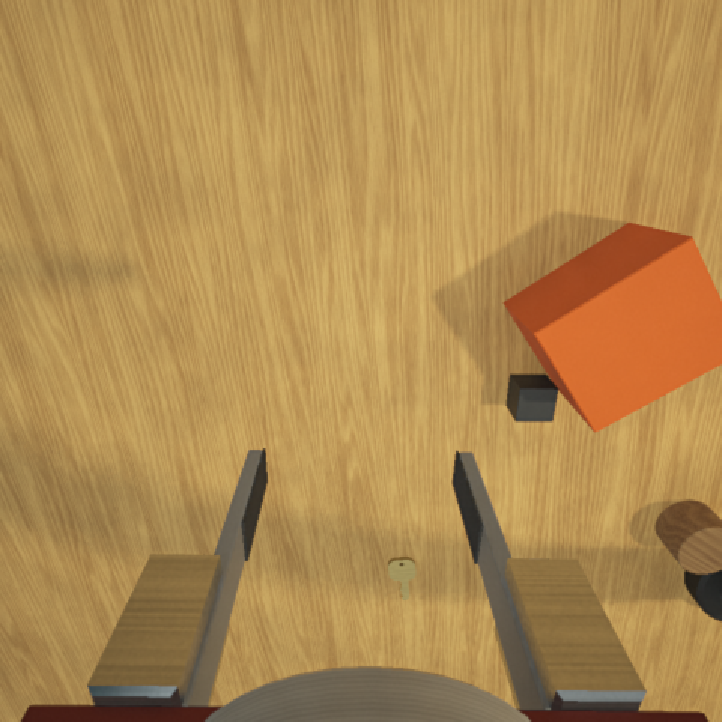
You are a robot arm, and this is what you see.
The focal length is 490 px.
<question>Determine how far the end effector tips are from the cylinder. [centimeters]</question>
<answer>roughly 35.0cm</answer>
<question>Determine how far the end effector tips are from the key. [centimeters]</question>
<answer>roughly 31.6cm</answer>
<question>Determine how far the end effector tips are from the block at (531, 397). [centimeters]</question>
<answer>roughly 22.0cm</answer>
<question>Determine how far the end effector tips are from pixel (694, 32). [centimeters]</question>
<answer>roughly 31.2cm</answer>
